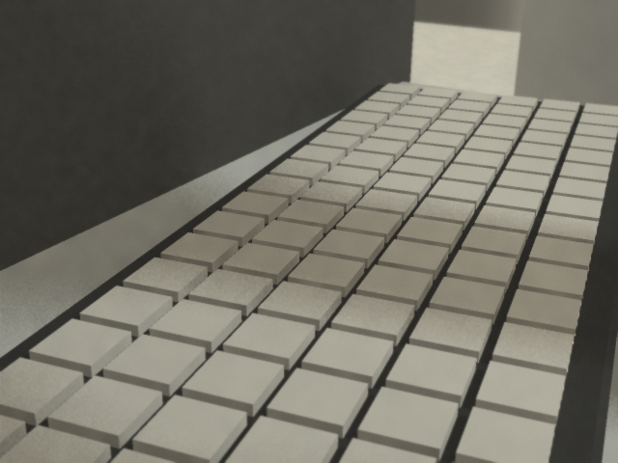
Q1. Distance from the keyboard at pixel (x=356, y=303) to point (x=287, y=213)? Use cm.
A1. 6.2 centimeters

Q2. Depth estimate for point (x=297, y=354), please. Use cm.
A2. 19.5 centimeters

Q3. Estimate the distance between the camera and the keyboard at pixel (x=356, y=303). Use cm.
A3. 21.4 centimeters

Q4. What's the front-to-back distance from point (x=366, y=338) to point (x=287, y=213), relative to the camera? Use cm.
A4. 7.0 centimeters

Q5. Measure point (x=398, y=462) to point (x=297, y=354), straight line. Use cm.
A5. 4.5 centimeters

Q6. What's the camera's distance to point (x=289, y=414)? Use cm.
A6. 17.1 centimeters

